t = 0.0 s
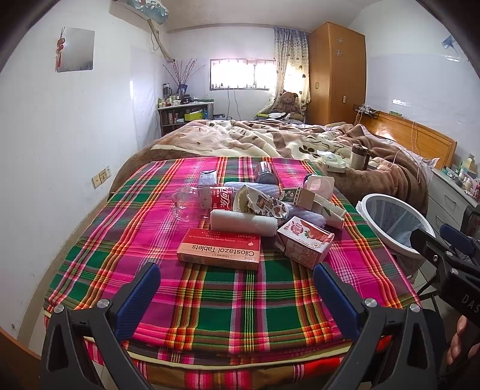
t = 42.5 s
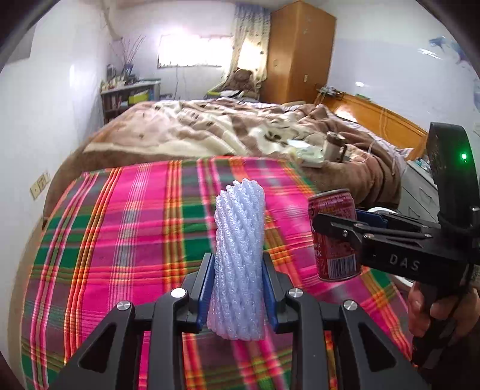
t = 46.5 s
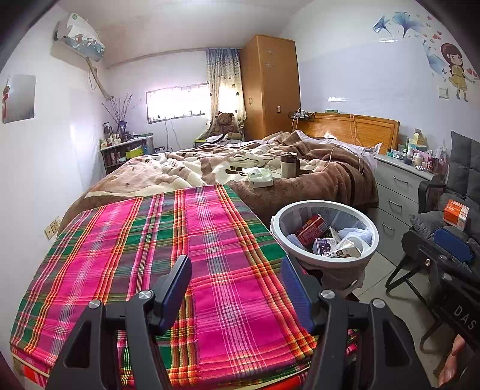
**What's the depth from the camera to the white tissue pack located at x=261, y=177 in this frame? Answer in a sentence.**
The scene depth at the white tissue pack located at x=261, y=177 is 29.9 inches.

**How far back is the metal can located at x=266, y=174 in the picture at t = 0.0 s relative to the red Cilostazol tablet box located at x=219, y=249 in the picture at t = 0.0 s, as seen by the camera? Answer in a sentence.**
The metal can located at x=266, y=174 in the picture at t = 0.0 s is more remote from the camera than the red Cilostazol tablet box located at x=219, y=249 in the picture at t = 0.0 s by 5.4 inches.

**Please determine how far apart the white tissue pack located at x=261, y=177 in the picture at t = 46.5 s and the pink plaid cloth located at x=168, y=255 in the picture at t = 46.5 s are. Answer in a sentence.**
distance from the white tissue pack located at x=261, y=177 in the picture at t = 46.5 s to the pink plaid cloth located at x=168, y=255 in the picture at t = 46.5 s is roughly 21.6 inches

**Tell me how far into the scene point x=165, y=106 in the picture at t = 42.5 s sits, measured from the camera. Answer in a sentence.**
Point x=165, y=106 in the picture at t = 42.5 s has a depth from the camera of 44.6 inches.

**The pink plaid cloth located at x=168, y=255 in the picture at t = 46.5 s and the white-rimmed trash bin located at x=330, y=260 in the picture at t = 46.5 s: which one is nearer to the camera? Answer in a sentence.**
Out of the pink plaid cloth located at x=168, y=255 in the picture at t = 46.5 s and the white-rimmed trash bin located at x=330, y=260 in the picture at t = 46.5 s, closest to the camera is the white-rimmed trash bin.

